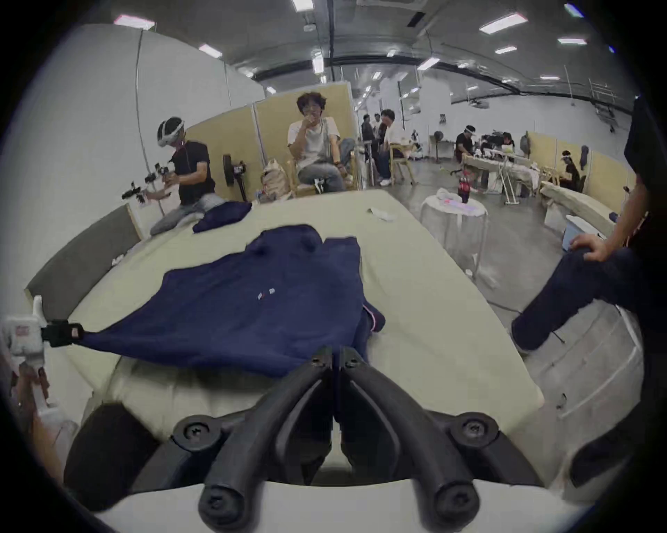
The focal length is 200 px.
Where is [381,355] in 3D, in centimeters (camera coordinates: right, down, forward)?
(7.2, 13.2, 27.0)

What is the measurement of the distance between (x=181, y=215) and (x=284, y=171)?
110.0 centimetres

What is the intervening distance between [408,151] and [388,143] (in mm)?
372

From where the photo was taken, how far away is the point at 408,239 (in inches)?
21.54

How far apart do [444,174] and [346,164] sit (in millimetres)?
3797

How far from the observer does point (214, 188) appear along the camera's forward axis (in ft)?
4.549

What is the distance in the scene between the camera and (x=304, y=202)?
0.997 meters

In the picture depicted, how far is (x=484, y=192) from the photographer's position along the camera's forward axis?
8.157 feet

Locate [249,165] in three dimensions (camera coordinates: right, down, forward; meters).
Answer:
(-0.903, -1.093, 1.830)

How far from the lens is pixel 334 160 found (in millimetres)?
1373

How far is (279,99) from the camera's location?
1.475 m

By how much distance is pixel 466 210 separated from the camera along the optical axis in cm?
73.6

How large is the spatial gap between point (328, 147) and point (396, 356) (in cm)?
169.9

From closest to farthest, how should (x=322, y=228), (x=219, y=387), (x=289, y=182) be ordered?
(x=219, y=387)
(x=322, y=228)
(x=289, y=182)

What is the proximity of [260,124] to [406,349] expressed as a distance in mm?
2271

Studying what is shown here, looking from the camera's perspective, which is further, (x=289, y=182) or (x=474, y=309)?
(x=289, y=182)

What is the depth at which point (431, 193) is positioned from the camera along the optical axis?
251.4cm

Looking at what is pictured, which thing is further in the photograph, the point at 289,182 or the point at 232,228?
the point at 289,182

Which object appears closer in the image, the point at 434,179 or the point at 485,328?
the point at 485,328

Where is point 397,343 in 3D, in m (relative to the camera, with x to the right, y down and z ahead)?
(0.100, 0.119, 0.281)

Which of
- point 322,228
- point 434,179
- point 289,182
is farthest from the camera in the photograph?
point 434,179

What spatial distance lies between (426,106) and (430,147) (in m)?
1.643

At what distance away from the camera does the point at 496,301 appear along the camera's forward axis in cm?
82.5
